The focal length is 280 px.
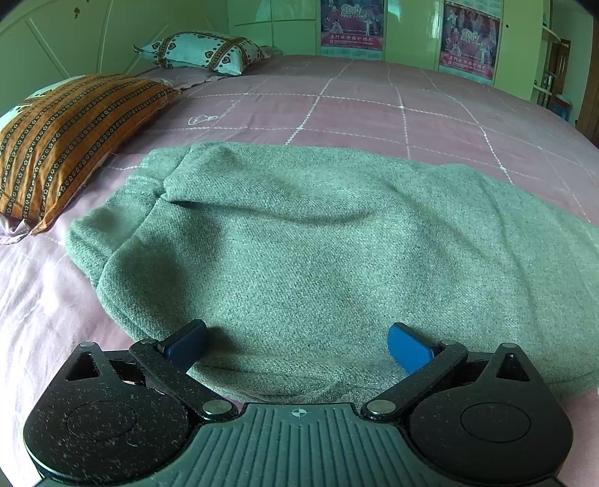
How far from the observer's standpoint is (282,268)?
0.539 ft

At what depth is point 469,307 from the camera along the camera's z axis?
144 millimetres

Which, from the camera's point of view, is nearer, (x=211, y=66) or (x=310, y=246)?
(x=310, y=246)

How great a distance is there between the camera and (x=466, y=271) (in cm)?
16.3

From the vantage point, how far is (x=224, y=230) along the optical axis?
0.604 ft

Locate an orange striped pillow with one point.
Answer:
(64, 138)

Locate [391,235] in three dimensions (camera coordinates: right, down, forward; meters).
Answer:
(0.061, -0.017, 0.180)

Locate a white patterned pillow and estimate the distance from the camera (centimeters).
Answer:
[201, 48], 59.7 centimeters

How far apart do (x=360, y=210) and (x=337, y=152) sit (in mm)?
83

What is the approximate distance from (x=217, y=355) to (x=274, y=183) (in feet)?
0.425

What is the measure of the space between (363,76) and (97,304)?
76.6cm

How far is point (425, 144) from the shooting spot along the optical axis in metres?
0.321

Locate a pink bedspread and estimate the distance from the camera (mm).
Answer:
(374, 109), 402 mm

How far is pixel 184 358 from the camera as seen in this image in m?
0.105

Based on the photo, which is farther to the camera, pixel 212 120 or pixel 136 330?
pixel 212 120

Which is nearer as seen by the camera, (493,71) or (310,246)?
(310,246)

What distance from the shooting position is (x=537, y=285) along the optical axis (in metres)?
0.152

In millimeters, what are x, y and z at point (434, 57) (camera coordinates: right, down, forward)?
(801, -1212, 1205)

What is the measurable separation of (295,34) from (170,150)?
1.671 meters

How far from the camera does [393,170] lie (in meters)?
0.229
